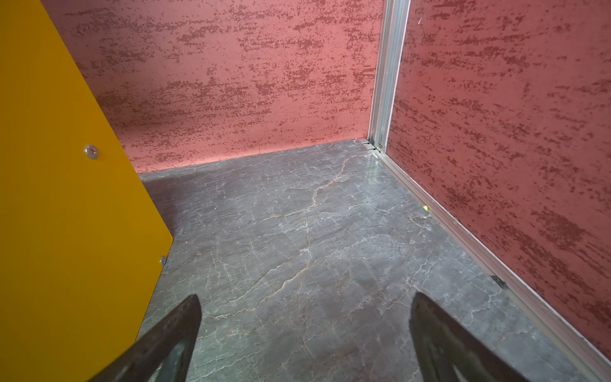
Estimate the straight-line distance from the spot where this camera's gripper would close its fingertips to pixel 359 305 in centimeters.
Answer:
14.0

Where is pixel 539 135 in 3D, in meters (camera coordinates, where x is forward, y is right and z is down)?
(0.229, 0.255, -0.051)

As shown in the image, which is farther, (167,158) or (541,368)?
(167,158)

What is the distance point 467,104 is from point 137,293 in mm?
453

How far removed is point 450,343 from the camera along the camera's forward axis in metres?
0.070

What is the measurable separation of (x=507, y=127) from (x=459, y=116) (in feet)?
0.222

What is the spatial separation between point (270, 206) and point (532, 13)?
36.7cm

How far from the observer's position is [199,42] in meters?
0.351

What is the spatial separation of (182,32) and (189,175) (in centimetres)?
22.7

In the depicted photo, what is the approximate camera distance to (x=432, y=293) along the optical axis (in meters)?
0.213

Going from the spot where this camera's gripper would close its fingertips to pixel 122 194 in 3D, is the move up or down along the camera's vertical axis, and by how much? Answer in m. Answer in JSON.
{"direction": "up", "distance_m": 0.042}

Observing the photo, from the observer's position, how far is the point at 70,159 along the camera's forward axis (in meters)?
0.161

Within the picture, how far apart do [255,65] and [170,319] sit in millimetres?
397

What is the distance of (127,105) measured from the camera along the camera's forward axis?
0.377 metres

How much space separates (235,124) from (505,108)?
1.379 feet

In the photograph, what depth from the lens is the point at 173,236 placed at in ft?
0.974

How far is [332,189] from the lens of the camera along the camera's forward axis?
1.166 ft

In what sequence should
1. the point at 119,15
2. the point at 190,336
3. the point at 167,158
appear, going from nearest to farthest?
the point at 190,336 < the point at 119,15 < the point at 167,158

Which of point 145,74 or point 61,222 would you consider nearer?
point 61,222

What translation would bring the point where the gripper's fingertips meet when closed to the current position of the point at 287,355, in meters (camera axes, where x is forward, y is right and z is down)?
(0.087, -0.011, 0.084)

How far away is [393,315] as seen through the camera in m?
0.199

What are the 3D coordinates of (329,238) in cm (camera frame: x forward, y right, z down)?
(27.5, 3.5, 6.4)

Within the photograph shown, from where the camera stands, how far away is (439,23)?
0.325 m

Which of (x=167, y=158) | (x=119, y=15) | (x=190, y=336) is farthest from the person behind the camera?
(x=167, y=158)

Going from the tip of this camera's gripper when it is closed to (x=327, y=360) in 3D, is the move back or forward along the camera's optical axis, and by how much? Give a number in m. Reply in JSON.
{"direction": "forward", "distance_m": 0.082}

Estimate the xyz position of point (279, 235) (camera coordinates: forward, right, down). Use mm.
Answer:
(286, -30, 62)

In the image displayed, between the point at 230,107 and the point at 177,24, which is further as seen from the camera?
the point at 230,107
